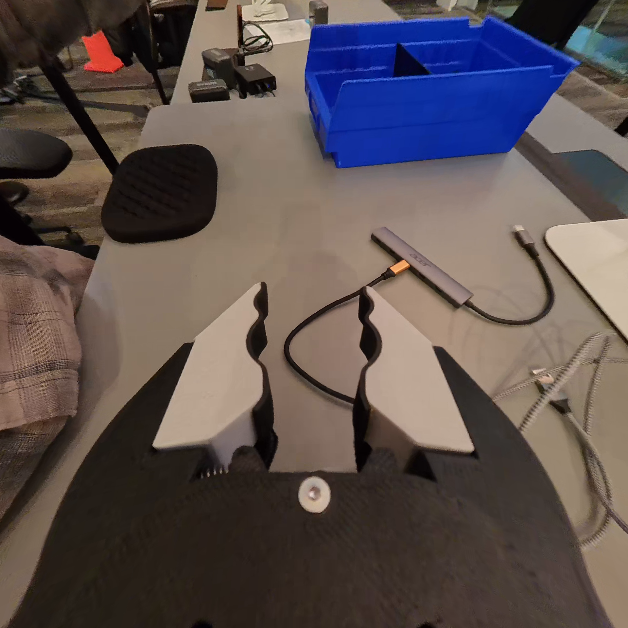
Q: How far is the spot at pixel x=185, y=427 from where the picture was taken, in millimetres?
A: 65 mm from the camera.
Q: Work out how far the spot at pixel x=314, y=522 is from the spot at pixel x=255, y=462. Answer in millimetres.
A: 18 mm or so.
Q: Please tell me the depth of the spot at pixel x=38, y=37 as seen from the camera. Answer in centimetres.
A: I'd estimate 26.1 cm.
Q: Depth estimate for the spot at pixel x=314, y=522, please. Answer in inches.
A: It's 1.8 in away.
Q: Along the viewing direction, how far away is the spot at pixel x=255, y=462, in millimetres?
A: Around 58 mm.
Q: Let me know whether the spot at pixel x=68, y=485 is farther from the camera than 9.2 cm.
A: Yes
